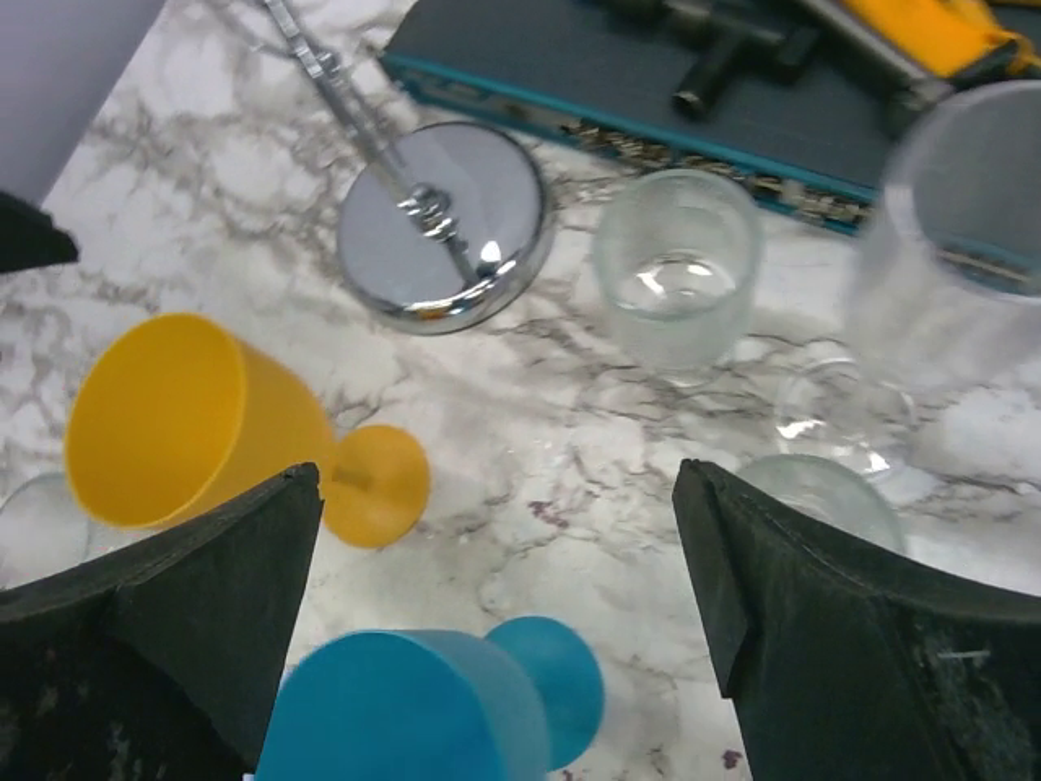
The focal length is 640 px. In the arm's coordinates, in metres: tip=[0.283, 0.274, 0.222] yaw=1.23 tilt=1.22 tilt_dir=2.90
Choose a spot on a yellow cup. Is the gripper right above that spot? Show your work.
Yellow cup: pixel (186, 418)
Going straight down, the gripper lands at: (620, 557)
Offset right in the picture: about -0.167 m
Offset up in the picture: about 0.052 m
Picture right, in the arm's axes = (cos(yaw), sin(yaw)) = (cos(1.23), sin(1.23)) = (0.334, 0.942)
Picture up, in the arm's axes = (-sin(yaw), cos(yaw)) = (-0.942, 0.334)
Move = offset right * picture right + offset up * picture up = -0.167 * (0.334, 0.942) + 0.052 * (-0.942, 0.334) = (-0.105, -0.140) m
New position = tip + move = (0.283, 0.274) + (-0.105, -0.140) = (0.178, 0.134) m
Distance to move = sqrt((-0.105)^2 + (-0.140)^2) = 0.175 m
Lined up (within 0.02 m)? 0.175 >= 0.02, so no
